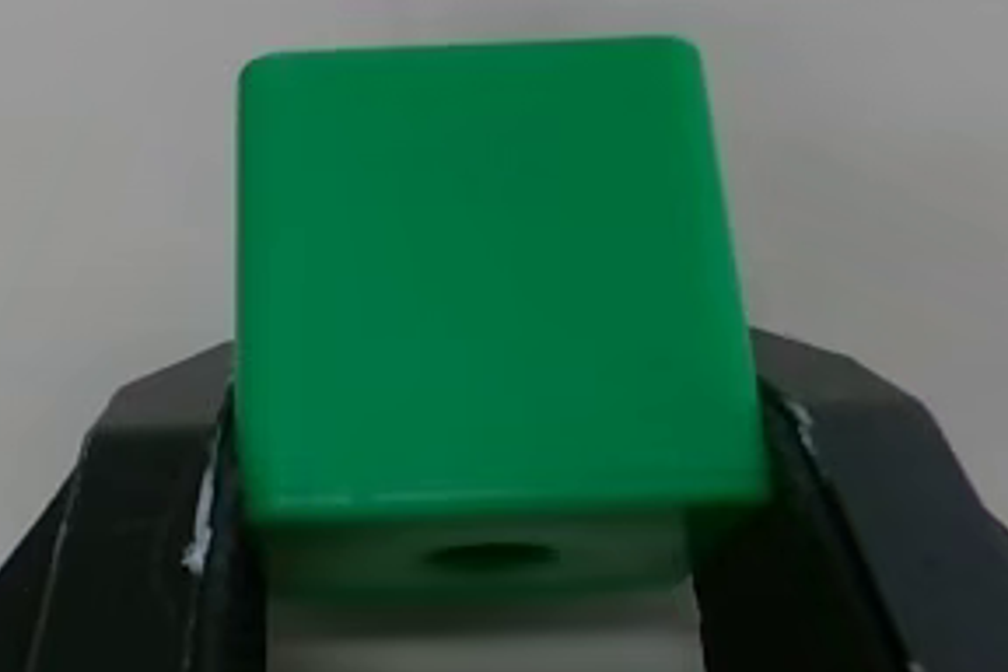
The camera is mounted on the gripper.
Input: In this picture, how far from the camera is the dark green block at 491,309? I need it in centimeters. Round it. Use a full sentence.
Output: The dark green block at 491,309 sits 7cm from the camera.
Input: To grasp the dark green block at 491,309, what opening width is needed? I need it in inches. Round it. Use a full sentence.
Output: The span of the dark green block at 491,309 from edge to edge is 1in.
